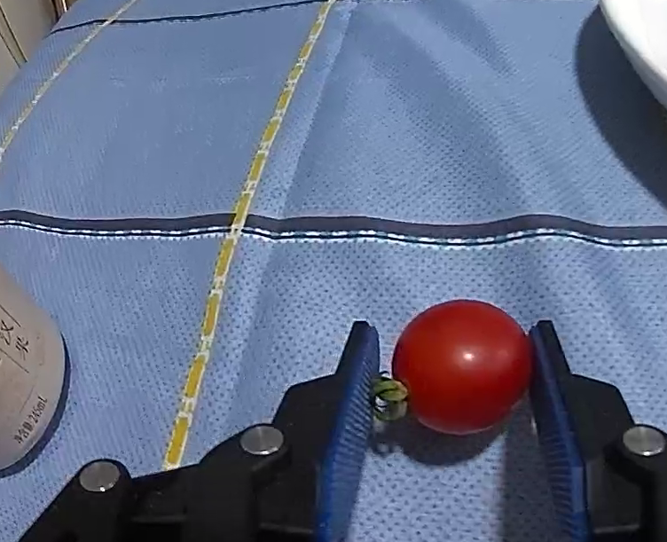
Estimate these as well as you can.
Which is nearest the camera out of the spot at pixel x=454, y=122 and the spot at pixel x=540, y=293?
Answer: the spot at pixel x=540, y=293
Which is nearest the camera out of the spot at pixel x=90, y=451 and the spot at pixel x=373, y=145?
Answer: the spot at pixel x=90, y=451
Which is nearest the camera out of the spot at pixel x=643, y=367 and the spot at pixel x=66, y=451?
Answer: the spot at pixel x=643, y=367
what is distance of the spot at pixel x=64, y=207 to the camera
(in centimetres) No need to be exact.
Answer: 22 cm
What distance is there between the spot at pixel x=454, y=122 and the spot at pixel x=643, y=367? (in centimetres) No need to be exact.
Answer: 11 cm
